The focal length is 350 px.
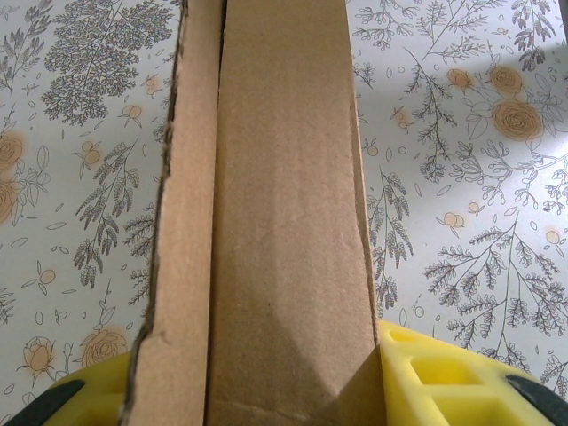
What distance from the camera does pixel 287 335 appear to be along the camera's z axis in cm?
6.9

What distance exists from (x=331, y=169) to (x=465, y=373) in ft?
0.17

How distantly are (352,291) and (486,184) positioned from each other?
221mm

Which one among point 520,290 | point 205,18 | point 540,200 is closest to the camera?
point 205,18

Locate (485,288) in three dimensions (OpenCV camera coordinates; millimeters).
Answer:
(128, 49, 221)

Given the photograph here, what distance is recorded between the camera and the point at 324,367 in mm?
68

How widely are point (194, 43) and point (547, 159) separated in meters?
0.28

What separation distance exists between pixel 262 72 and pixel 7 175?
0.25 m

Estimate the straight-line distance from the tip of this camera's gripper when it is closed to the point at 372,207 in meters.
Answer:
0.16

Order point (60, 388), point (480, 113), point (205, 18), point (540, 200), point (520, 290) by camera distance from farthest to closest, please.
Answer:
point (480, 113) > point (540, 200) > point (520, 290) > point (205, 18) > point (60, 388)

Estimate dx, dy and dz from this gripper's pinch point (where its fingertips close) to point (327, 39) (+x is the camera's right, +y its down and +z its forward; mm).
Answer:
(10, -86, 8)

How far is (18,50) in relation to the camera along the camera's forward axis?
0.965 feet

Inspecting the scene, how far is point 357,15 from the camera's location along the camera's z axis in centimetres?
31.3

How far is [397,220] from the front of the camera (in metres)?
0.24

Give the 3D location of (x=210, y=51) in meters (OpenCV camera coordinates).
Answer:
(-0.019, -0.040, 0.086)

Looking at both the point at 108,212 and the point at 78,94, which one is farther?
the point at 78,94

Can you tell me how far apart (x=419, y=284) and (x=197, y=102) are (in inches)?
7.64

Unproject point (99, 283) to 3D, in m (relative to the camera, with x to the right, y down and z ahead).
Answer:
(-0.120, 0.045, 0.220)

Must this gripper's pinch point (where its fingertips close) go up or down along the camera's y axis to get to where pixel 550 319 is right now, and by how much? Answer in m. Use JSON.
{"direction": "down", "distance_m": 0.032}

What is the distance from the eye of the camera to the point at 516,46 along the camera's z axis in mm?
300

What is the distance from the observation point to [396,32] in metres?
0.30

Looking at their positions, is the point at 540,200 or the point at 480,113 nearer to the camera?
the point at 540,200

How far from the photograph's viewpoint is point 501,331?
0.693 ft

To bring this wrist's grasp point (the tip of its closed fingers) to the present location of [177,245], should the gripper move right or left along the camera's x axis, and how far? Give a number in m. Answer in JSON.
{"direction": "left", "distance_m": 0.020}

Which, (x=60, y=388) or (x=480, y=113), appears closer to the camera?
(x=60, y=388)

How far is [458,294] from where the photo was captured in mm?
220
